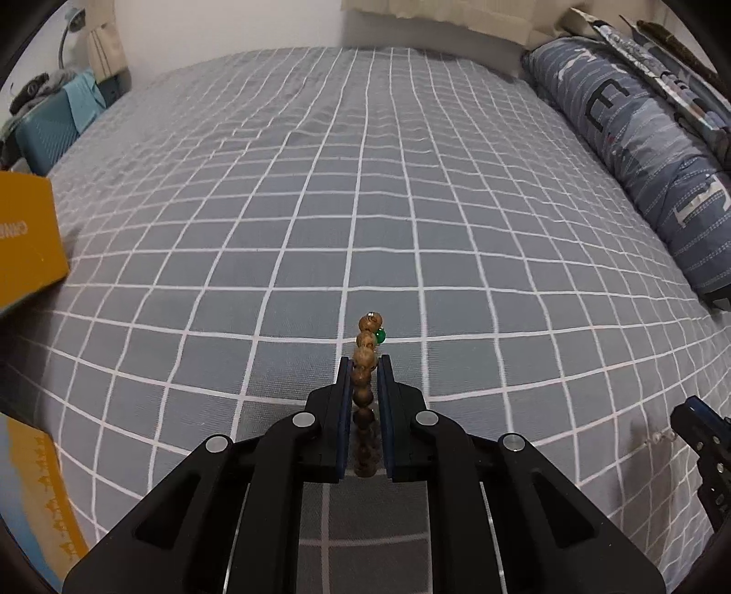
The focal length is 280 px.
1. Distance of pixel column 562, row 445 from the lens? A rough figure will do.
0.12 meters
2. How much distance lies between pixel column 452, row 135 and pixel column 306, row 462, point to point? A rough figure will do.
0.45 meters
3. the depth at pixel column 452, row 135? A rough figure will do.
0.36 meters
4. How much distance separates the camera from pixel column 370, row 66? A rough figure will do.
0.52 meters
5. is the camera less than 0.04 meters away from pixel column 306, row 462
no
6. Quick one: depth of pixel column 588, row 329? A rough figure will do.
0.17 meters
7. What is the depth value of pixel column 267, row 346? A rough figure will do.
0.15 meters
